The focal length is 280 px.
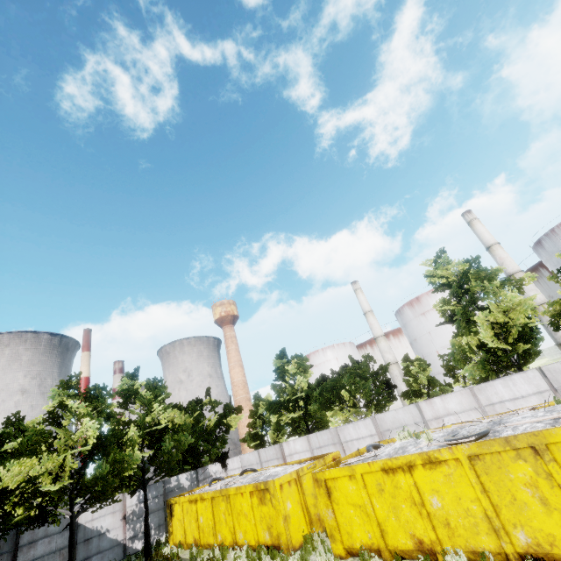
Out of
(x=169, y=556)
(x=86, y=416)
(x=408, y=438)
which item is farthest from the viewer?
(x=169, y=556)

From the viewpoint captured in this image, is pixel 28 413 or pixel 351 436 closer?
pixel 351 436

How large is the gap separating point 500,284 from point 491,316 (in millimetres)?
2176

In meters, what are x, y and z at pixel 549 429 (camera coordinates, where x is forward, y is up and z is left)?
(6.67, -3.53, -6.39)

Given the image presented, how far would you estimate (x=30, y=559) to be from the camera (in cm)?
1659

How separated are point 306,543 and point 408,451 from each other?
20.7 ft

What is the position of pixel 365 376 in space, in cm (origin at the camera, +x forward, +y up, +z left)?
(2078, -711, -627)

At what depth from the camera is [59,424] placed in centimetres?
1522

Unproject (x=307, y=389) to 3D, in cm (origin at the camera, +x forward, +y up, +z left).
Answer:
(2308, -898, -220)

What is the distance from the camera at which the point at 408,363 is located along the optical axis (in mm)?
26734

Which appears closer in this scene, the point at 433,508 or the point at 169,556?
the point at 433,508

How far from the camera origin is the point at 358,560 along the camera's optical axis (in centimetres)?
938

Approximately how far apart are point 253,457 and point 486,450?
69.0ft

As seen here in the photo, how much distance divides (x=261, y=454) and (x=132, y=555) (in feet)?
34.5

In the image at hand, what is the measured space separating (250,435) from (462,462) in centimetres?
2584

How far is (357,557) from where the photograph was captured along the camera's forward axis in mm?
9633

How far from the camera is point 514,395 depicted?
12.7 metres

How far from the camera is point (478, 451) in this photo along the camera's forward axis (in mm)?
7555

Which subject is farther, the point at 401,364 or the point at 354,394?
the point at 401,364

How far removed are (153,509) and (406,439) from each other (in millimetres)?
21121

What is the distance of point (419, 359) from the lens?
26188mm

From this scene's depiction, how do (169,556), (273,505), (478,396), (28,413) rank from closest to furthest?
(273,505), (478,396), (169,556), (28,413)

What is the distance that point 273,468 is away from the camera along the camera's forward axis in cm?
1675
